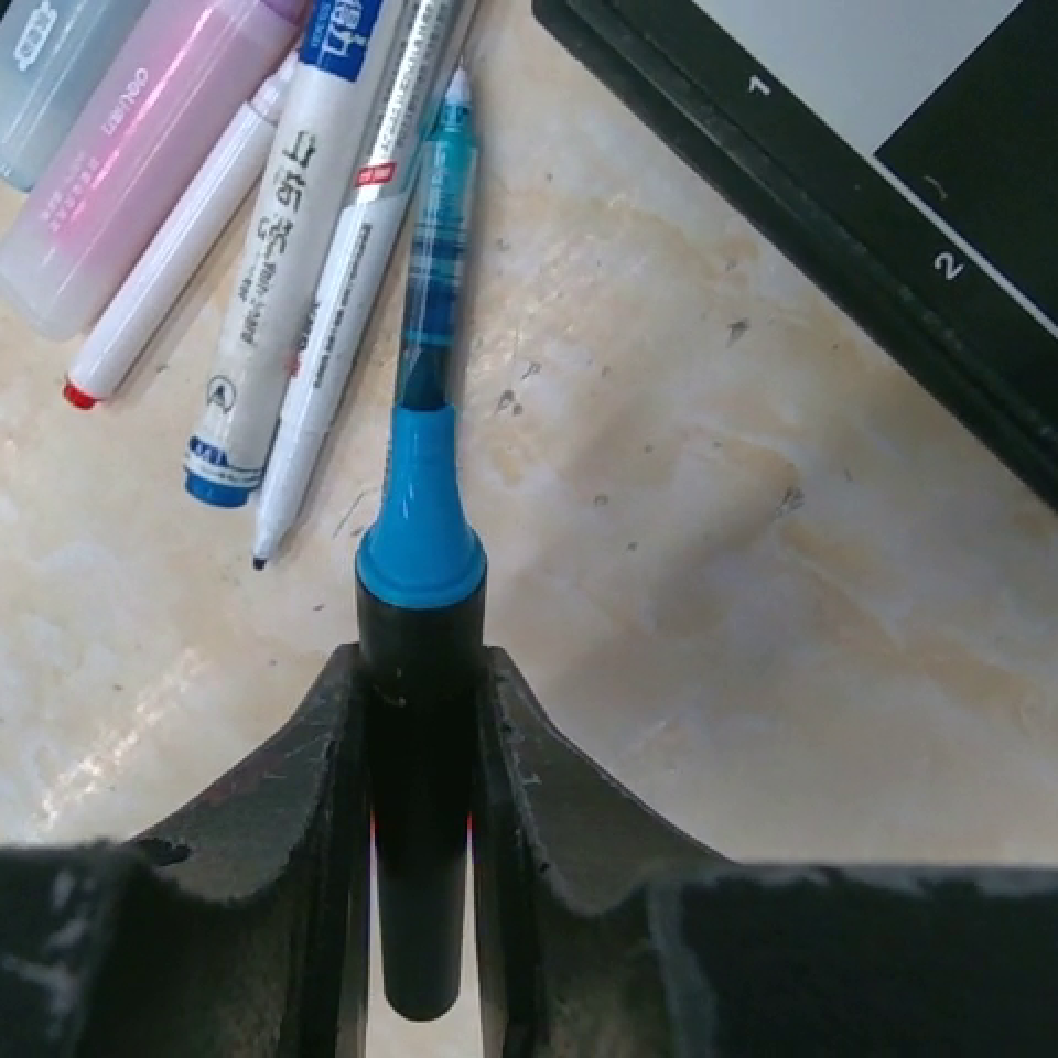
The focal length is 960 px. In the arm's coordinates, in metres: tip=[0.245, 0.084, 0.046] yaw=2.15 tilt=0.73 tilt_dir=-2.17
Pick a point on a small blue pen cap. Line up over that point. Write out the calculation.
Small blue pen cap: pixel (417, 552)
Where the gripper would land: (494, 605)
Offset right in the picture: about 0.009 m (measured in the arm's xy plane; from this camera angle, the point appears left of the landing spot)
Offset up in the picture: about 0.025 m
Picture right, in the arm's axes = (cos(yaw), sin(yaw)) = (cos(2.15), sin(2.15)) = (-0.547, 0.837)
Picture up, in the arm's axes = (-sin(yaw), cos(yaw)) = (-0.837, -0.547)
Move = offset right * picture right + offset up * picture up = 0.009 * (-0.547, 0.837) + 0.025 * (-0.837, -0.547) = (-0.026, -0.006) m
Goal = tip + move = (0.245, 0.084) + (-0.026, -0.006) = (0.219, 0.078) m
Length of the move = sqrt((-0.026)^2 + (-0.006)^2) = 0.027 m
Lined up before moving (within 0.02 m)? 0.027 >= 0.02, so no
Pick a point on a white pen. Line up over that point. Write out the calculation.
White pen: pixel (417, 76)
Where the gripper would land: (494, 605)
Offset right in the picture: about -0.012 m
Offset up in the picture: about 0.094 m
Picture right, in the arm's axes = (cos(yaw), sin(yaw)) = (cos(2.15), sin(2.15)) = (-0.547, 0.837)
Picture up, in the arm's axes = (-sin(yaw), cos(yaw)) = (-0.837, -0.547)
Move = offset right * picture right + offset up * picture up = -0.012 * (-0.547, 0.837) + 0.094 * (-0.837, -0.547) = (-0.072, -0.061) m
Goal = tip + move = (0.245, 0.084) + (-0.072, -0.061) = (0.173, 0.023) m
Length of the move = sqrt((-0.072)^2 + (-0.061)^2) = 0.094 m
Lined up before moving (within 0.02 m)? 0.094 >= 0.02, so no
